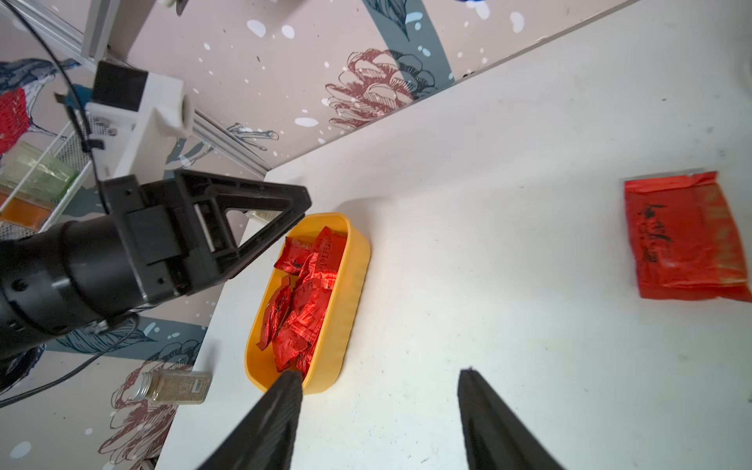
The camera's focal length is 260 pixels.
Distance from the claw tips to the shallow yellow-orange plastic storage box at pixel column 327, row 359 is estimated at 0.27 meters.
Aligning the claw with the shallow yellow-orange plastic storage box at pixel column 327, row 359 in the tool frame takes 0.06 meters left and 0.20 meters down.
